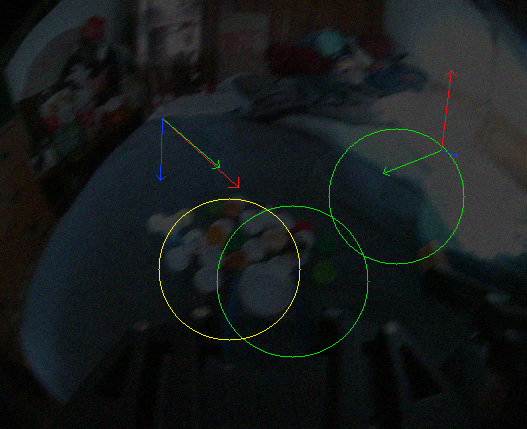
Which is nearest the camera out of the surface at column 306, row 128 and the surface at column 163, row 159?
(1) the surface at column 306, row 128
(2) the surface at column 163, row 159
(2)
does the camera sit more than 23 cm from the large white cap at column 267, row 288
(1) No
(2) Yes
(1)
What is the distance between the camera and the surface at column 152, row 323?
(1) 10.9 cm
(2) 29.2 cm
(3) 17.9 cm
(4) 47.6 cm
(3)
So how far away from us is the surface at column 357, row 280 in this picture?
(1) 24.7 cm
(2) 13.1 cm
(1)
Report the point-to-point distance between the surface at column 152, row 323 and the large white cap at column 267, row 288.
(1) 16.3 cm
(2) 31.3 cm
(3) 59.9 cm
(1)
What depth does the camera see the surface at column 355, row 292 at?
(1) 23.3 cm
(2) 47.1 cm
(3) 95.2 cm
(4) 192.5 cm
(1)
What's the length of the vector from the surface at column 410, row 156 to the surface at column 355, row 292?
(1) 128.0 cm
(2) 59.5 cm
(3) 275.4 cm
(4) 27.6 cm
(2)
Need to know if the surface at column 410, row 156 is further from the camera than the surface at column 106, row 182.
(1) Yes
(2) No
(1)
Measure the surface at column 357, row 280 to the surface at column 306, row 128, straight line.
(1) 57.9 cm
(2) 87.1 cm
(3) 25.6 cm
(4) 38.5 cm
(1)
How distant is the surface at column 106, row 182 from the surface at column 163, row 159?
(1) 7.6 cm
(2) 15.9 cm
(2)
